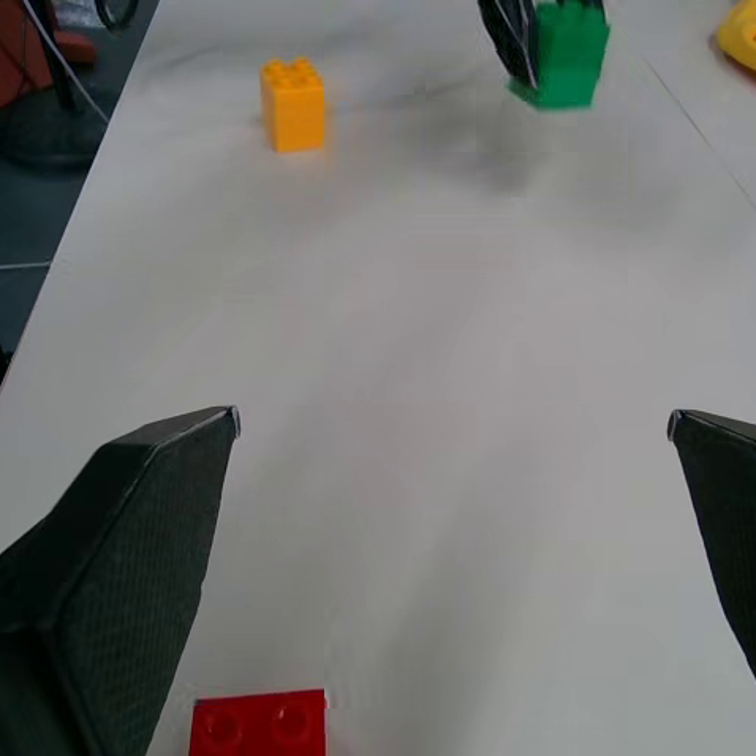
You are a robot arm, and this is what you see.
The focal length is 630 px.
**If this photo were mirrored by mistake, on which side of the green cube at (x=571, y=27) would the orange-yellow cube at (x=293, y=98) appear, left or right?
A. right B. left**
A. right

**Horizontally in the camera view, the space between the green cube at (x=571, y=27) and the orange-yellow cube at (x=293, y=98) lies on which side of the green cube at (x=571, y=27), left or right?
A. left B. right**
A. left

